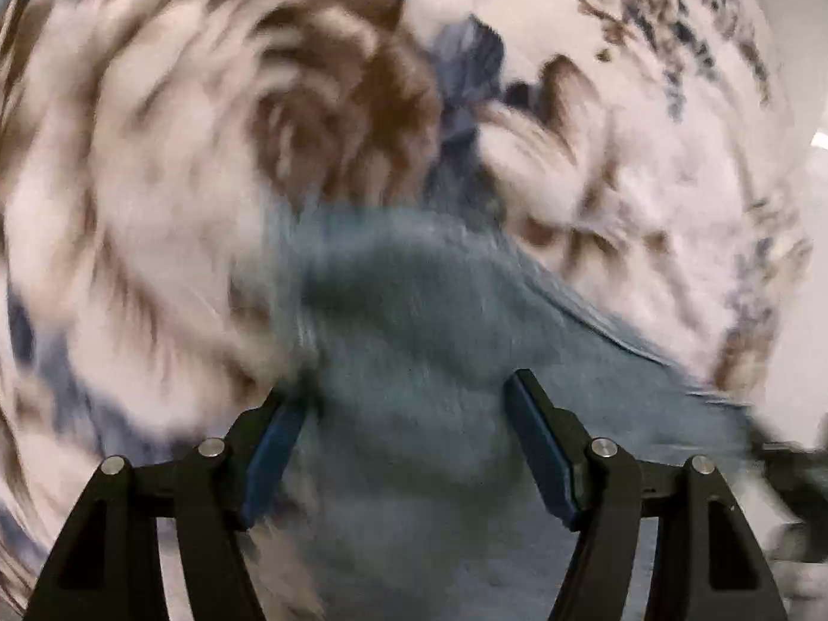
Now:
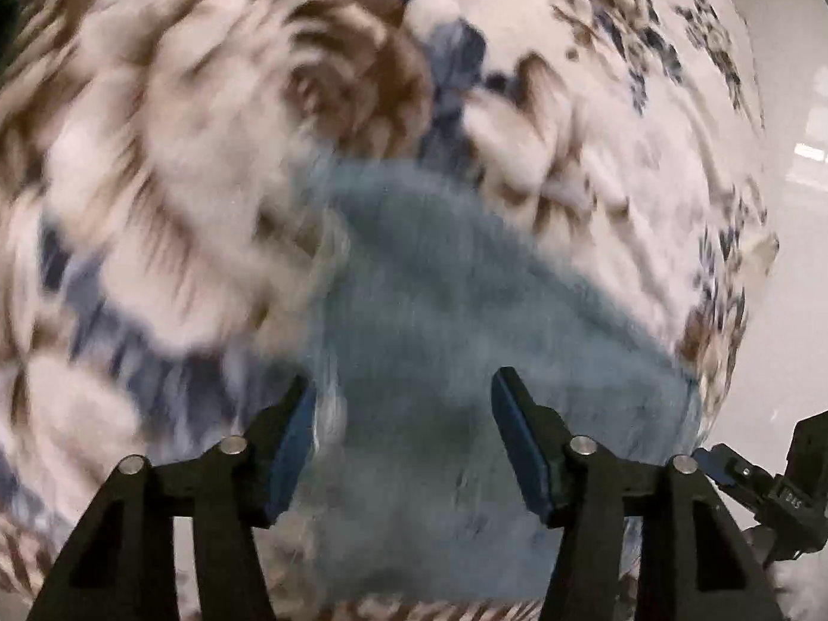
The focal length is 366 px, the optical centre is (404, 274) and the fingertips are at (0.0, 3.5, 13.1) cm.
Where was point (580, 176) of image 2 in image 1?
[616, 202]
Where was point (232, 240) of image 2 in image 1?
[201, 314]
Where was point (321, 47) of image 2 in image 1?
[295, 64]
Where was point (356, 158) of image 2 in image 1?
[346, 203]
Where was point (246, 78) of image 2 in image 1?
[203, 112]
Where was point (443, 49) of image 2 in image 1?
[451, 55]
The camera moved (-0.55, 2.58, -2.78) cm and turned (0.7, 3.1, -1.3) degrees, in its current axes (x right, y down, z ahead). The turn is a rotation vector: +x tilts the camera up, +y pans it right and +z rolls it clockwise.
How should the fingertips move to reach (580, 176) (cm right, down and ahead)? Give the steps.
Match in image 1: (616, 202)
Lens distortion: too large to triangulate
Depth ≈ 19.2 cm
Right of the camera ≈ 10.4 cm
Down from the camera ≈ -5.7 cm
From the fingertips = (right, down, depth) − fingertips = (10.4, -5.7, 19.2) − (0.0, 3.5, 13.1) = (10.4, -9.2, 6.1) cm
Between the fingers? no
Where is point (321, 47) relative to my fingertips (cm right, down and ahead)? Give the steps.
Match in image 1: (295, 64)
Lens distortion: significant, but it mostly cancels in the depth
With the camera's turn undone = (295, 64) rotated by (-0.7, -3.1, 1.3) degrees = (279, 64)
Shift in x = 279 − 321 = -42 px
Pixels from centre = 279 − 404 = -125 px
Depth = (focal length × move right − pixels from centre × move ahead) ÷ shift = (366 × (-0.55) − (-125) × (-2.78)) ÷ (-42) = (-201.3 − 347.5) ÷ (-42) = -548.8 ÷ (-42) = 13.1 cm
Right of the camera ≈ -3.6 cm
Down from the camera ≈ -9.6 cm
From the fingertips = (right, down, depth) − fingertips = (-3.6, -9.6, 13.1) − (0.0, 3.5, 13.1) = (-3.6, -13.1, 0.0) cm
Between the fingers? no
